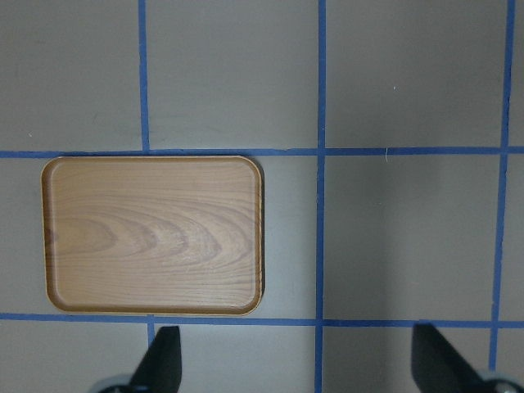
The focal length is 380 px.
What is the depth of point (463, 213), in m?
0.511
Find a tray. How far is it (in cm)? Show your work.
Location: (148, 235)
Edges: (44, 235), (261, 235)
Apparent size = 261 − 44 = 217 px
Real size ≈ 31.2 cm
Distance from the camera = focal length × real size ÷ apparent size = 380 × 31.2 ÷ 217 = 54.6 cm
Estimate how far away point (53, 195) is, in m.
0.537
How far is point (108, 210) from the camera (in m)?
0.535
